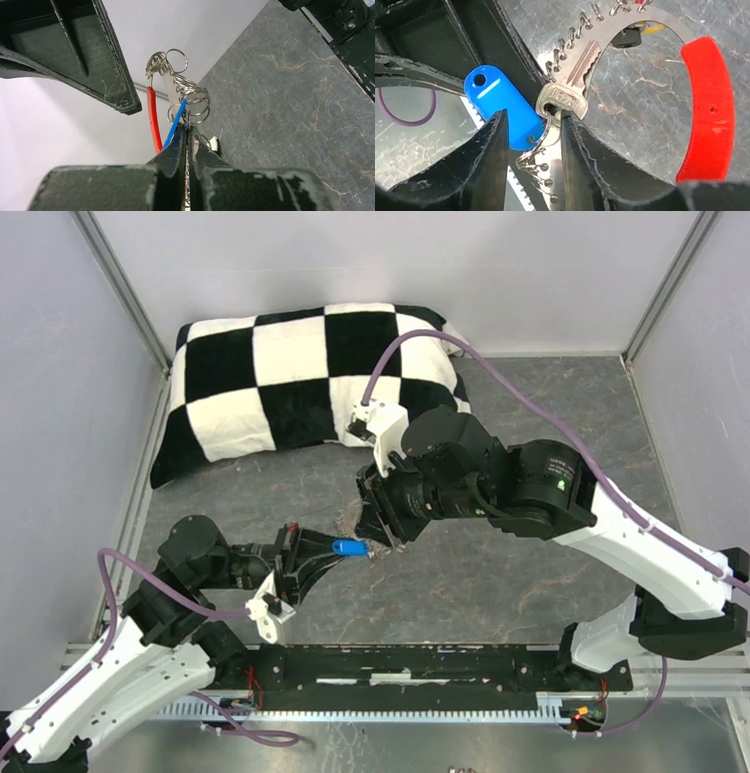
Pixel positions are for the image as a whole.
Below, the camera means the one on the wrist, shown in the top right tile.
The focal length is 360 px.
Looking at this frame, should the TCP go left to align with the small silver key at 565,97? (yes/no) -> No.
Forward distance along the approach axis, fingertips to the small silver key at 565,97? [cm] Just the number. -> 2.7
